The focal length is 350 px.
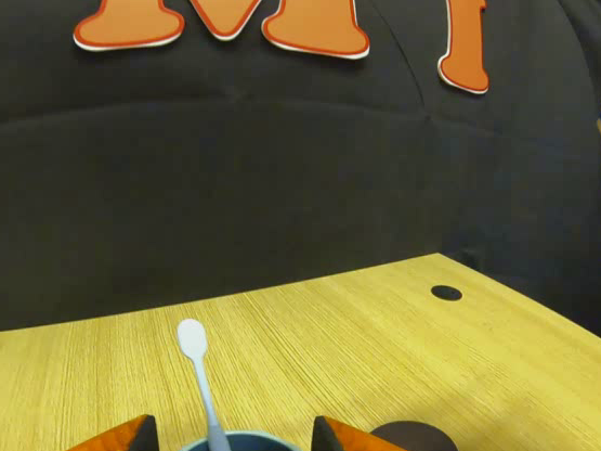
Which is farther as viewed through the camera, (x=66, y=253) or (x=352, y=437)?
(x=66, y=253)

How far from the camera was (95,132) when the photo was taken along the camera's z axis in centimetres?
31.4

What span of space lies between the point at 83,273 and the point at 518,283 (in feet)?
2.564

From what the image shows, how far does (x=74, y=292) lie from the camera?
35.5 centimetres

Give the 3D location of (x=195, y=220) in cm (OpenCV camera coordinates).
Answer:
(-12.4, -0.8, 40.1)

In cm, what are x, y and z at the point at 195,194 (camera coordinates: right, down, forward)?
(-12.0, -4.3, 39.0)

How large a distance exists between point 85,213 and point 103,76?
17.7cm

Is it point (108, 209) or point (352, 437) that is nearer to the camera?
point (352, 437)

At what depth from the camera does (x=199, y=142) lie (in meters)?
0.373

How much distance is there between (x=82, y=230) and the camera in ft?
1.112

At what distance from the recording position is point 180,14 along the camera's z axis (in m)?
0.308

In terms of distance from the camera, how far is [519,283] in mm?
627

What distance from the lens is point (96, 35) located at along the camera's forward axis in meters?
0.274

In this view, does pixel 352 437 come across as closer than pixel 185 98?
Yes

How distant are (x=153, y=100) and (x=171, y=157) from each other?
0.078 m

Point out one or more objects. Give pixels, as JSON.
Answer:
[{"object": "dark brown round coaster", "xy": [423, 441]}, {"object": "slim white plastic toothbrush", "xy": [207, 398]}, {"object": "pale oak-grained wooden desktop", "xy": [494, 355]}]

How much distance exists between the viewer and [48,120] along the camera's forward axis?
28.3cm

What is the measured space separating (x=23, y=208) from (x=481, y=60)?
77.2 cm
